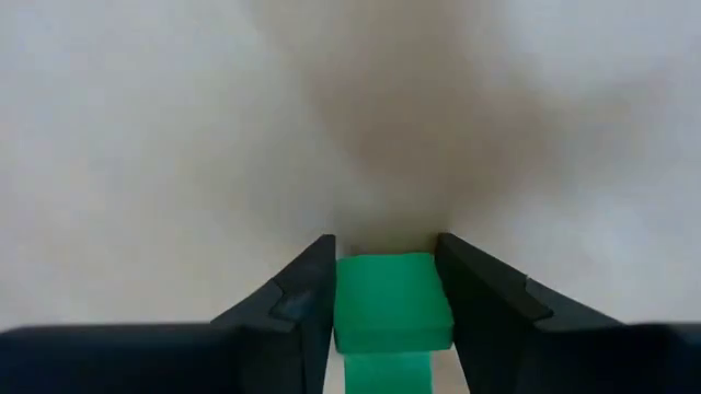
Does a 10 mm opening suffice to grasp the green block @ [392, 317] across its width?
No.
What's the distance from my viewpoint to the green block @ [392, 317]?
8.6 cm.
